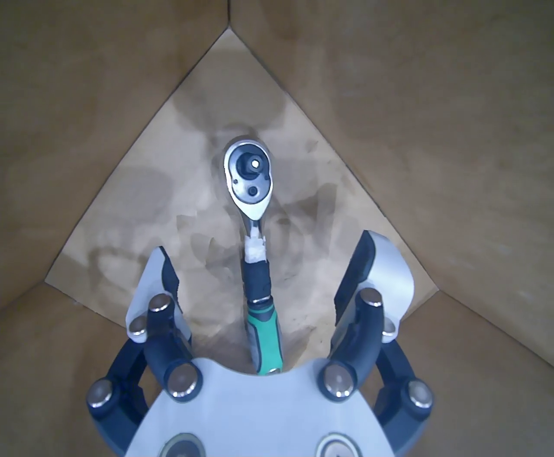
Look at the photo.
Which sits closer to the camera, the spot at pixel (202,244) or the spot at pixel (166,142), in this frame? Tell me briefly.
The spot at pixel (166,142) is closer.
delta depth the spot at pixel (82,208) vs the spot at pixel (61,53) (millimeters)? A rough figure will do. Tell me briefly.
Close to 82 mm.
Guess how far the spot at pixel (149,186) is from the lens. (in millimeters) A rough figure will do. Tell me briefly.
Looks like 155 mm.
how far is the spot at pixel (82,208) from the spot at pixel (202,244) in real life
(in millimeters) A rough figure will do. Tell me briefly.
About 89 mm.
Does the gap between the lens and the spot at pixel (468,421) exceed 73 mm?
Yes
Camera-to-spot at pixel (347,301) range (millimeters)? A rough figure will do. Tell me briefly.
About 85 mm from the camera.
